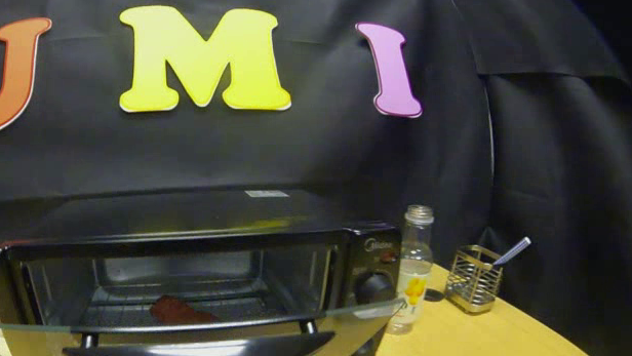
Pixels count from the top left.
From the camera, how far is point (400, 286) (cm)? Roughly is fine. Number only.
39
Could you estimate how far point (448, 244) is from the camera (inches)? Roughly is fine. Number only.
35
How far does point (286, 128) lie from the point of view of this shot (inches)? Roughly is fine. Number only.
26
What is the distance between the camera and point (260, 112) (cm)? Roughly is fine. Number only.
64
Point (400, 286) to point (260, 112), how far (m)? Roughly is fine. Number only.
0.45
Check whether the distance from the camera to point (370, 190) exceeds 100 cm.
nope
